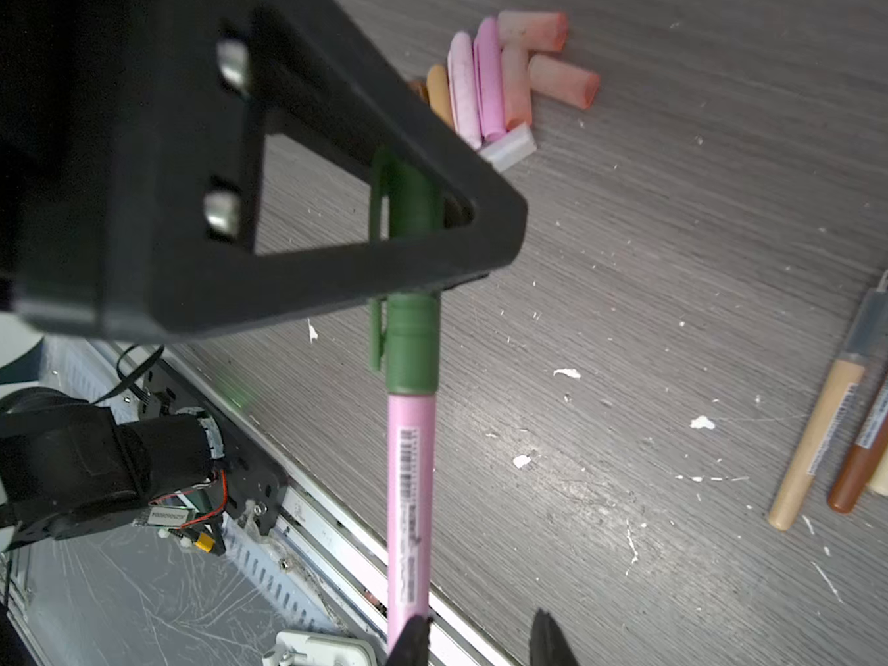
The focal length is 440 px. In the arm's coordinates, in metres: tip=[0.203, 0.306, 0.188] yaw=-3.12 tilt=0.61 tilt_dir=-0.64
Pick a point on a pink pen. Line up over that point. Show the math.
Pink pen: pixel (410, 478)
Where the gripper would land: (630, 447)
Offset right in the picture: about -0.021 m
Offset up in the picture: about 0.028 m (measured in the arm's xy plane; from this camera angle, the point appears below the landing spot)
Picture right, in the arm's axes = (cos(yaw), sin(yaw)) = (cos(-3.12), sin(-3.12)) = (-1.000, -0.022)
Picture up, in the arm's axes = (-sin(yaw), cos(yaw)) = (0.022, -1.000)
Move = offset right * picture right + offset up * picture up = -0.021 * (-1.000, -0.022) + 0.028 * (0.022, -1.000) = (0.022, -0.028) m
Goal = tip + move = (0.203, 0.306) + (0.022, -0.028) = (0.225, 0.278) m
Distance to move = sqrt(0.022^2 + (-0.028)^2) = 0.036 m
Lined up before the move (within 0.02 m)? 0.036 >= 0.02, so no
